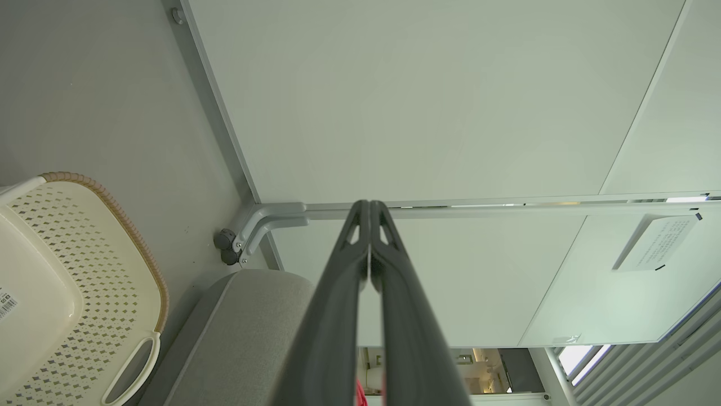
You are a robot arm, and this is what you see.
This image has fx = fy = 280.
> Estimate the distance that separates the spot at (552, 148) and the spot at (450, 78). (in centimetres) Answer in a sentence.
The spot at (450, 78) lies at a distance from the spot at (552, 148) of about 37.2 centimetres.
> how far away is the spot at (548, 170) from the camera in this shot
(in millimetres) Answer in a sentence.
The spot at (548, 170) is at a depth of 817 millimetres.
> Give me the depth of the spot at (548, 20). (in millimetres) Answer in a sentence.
Looking through the camera, the spot at (548, 20) is about 590 millimetres away.
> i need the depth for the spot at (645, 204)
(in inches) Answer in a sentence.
Seen from the camera, the spot at (645, 204) lies at a depth of 34.5 inches.
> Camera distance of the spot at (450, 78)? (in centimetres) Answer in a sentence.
The spot at (450, 78) lies at roughly 68.1 centimetres from the camera.
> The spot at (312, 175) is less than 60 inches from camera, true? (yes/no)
yes
